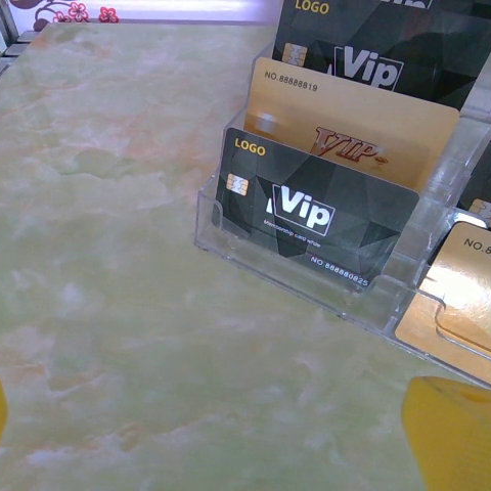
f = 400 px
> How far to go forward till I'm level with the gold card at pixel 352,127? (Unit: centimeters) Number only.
10.5
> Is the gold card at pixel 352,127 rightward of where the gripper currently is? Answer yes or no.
yes
